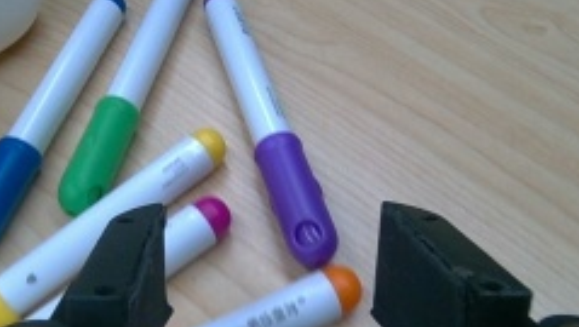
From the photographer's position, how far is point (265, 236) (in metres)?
0.178

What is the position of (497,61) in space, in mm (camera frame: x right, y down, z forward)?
(84, -41, 230)

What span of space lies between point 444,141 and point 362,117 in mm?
31

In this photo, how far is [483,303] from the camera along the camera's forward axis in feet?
0.236

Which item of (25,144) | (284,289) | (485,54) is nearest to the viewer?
(284,289)

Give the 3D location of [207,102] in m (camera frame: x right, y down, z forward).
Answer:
(-0.033, -0.024, 0.211)

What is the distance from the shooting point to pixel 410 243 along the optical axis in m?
0.090

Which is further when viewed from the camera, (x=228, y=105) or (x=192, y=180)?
(x=228, y=105)

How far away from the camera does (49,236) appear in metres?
0.174

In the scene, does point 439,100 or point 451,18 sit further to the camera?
point 451,18

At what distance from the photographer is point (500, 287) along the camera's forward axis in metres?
0.074

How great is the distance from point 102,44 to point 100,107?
4.4 cm

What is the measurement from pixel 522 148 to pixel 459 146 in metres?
0.022

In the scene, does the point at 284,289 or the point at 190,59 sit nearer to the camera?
the point at 284,289

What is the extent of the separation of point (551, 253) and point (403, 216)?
0.108m

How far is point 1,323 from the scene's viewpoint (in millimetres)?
145

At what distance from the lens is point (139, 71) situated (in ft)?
0.667

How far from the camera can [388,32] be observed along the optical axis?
23.8cm

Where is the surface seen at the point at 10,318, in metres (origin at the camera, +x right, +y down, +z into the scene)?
(-0.083, 0.046, 0.146)

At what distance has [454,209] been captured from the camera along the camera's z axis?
188 mm

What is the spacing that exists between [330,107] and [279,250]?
0.066 meters

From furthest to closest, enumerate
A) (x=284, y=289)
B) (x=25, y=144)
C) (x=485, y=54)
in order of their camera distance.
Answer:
(x=485, y=54) > (x=25, y=144) > (x=284, y=289)

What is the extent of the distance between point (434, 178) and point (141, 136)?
0.110 m
